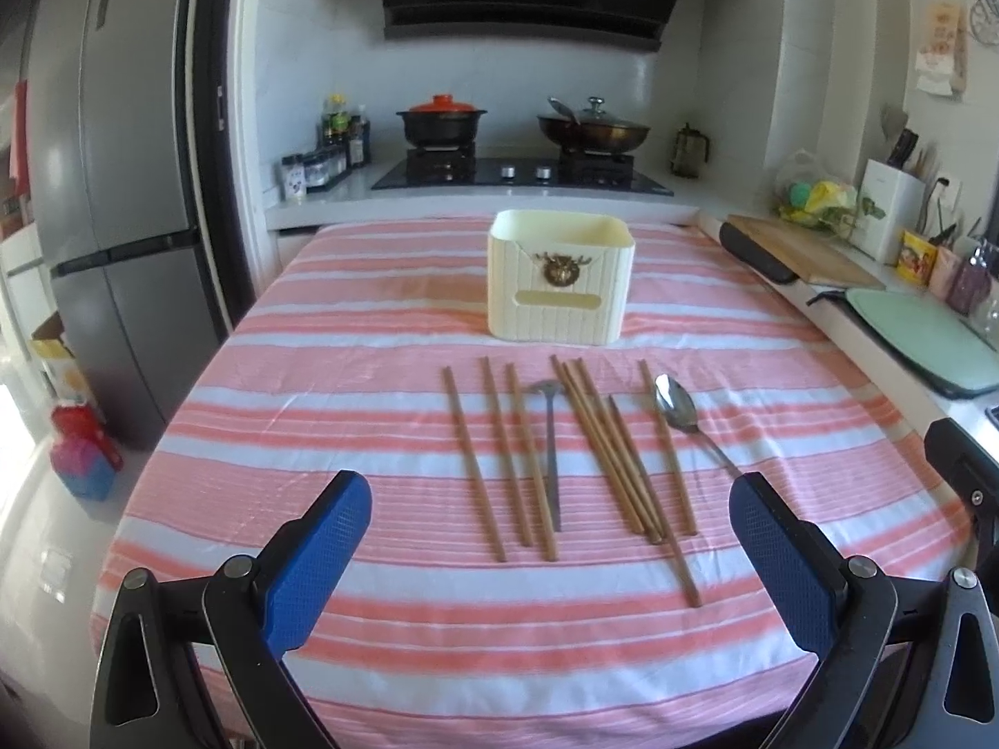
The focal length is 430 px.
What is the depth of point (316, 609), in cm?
7.1
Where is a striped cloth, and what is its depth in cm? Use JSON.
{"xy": [442, 661], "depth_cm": 20.2}
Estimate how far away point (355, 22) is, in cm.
97.9
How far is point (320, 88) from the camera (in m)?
0.991
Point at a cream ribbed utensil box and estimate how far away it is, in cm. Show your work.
Position in the image: (558, 268)
Edges: (488, 273), (629, 281)
Size in pixels = √((629 − 488)² + (281 − 273)²) = 141 px
Physical size ≈ 15.6 cm
Distance = focal length × physical size ÷ size in pixels = 430 × 15.6 ÷ 141 = 47.6 cm
